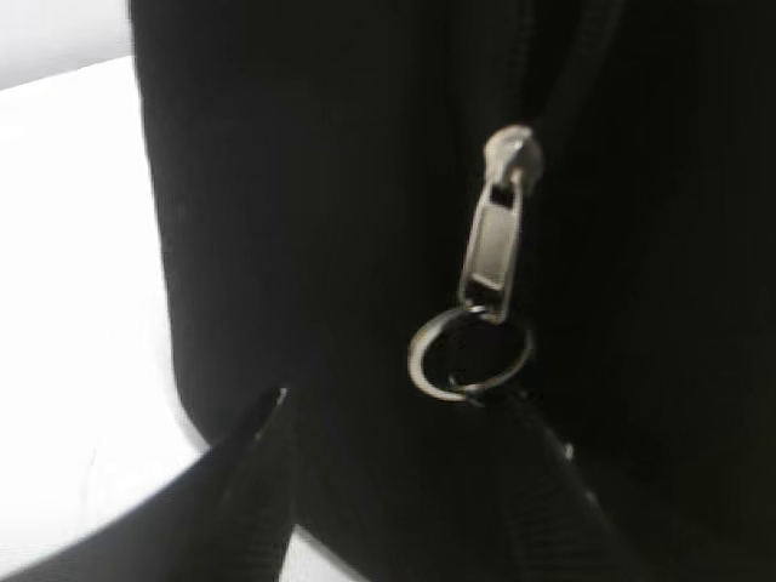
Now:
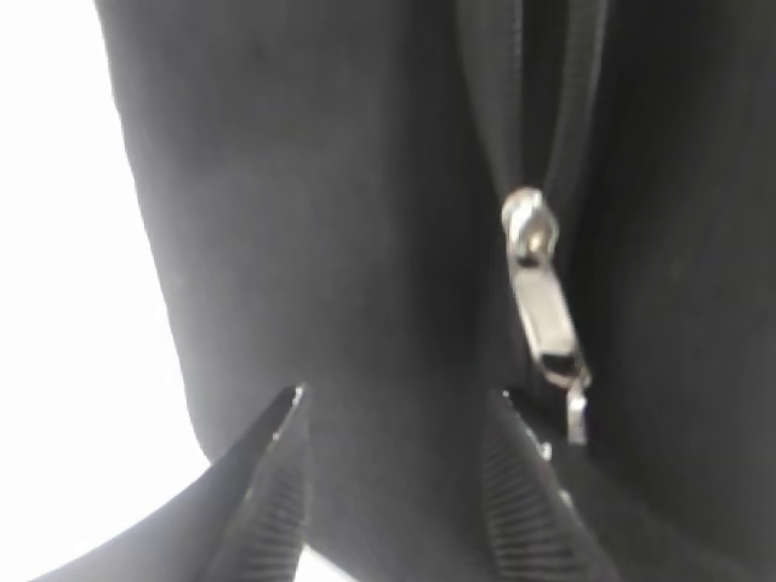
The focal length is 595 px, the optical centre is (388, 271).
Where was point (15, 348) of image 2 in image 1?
out of view
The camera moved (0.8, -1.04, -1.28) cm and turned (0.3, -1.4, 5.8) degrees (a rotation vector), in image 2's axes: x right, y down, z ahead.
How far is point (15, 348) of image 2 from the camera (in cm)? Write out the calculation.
Same point in image 1: out of view, so can't triangulate
Depth by eye ≈ 22.7 cm
